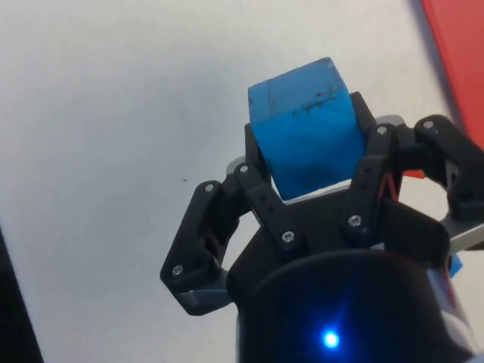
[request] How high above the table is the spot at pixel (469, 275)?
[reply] 0.0 cm
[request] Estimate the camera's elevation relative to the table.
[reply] 37.6 cm
